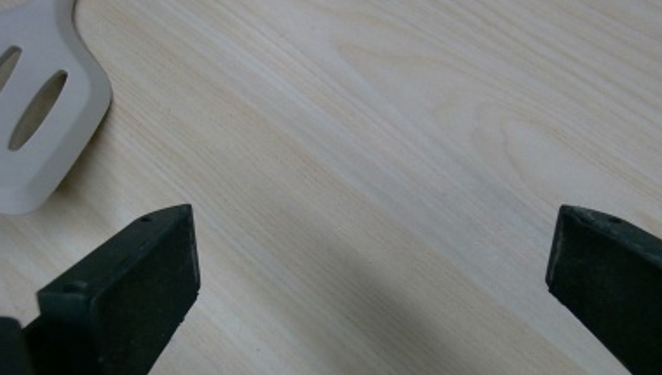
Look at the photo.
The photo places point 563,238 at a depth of 87 millimeters.
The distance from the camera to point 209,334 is 154 millimeters.
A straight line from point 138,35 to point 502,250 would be 205 millimeters long.
